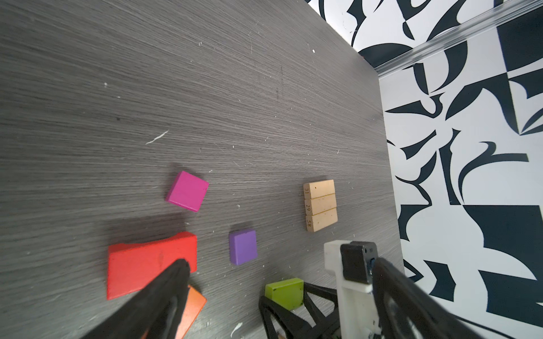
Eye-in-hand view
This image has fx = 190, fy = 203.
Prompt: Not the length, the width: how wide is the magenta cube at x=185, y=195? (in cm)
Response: 3.1cm or so.

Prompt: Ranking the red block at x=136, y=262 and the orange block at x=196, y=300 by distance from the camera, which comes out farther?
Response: Probably the orange block.

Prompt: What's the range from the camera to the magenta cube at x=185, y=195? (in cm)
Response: The magenta cube at x=185, y=195 sits about 18.4cm away.

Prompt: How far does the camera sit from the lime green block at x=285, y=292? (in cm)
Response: Roughly 24.2cm from the viewpoint.

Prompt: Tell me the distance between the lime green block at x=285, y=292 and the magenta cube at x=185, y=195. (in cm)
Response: Straight line: 17.0cm.

